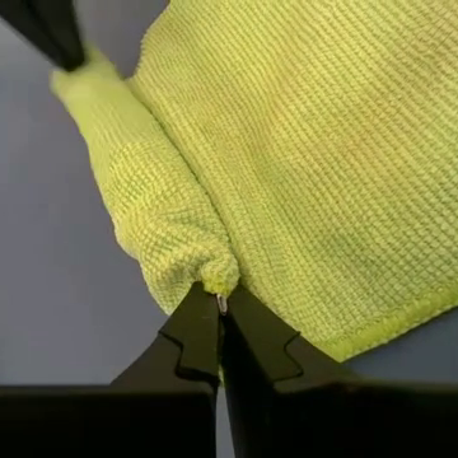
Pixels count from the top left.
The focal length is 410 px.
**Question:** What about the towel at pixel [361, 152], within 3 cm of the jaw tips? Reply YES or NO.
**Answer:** NO

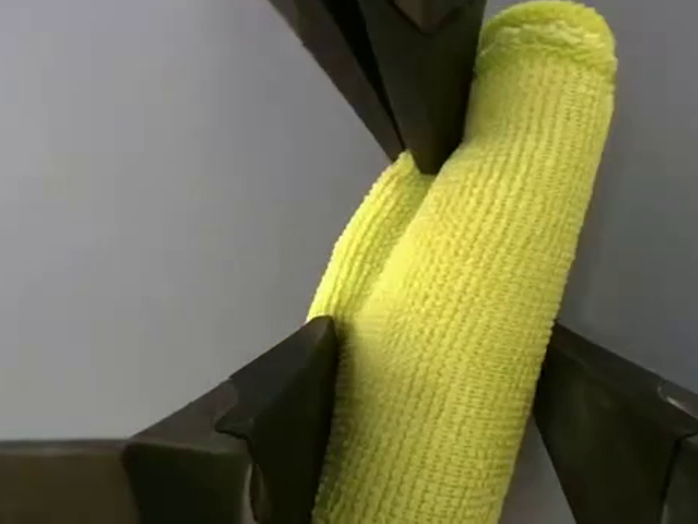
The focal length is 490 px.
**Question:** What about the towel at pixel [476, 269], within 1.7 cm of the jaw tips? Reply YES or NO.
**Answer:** NO

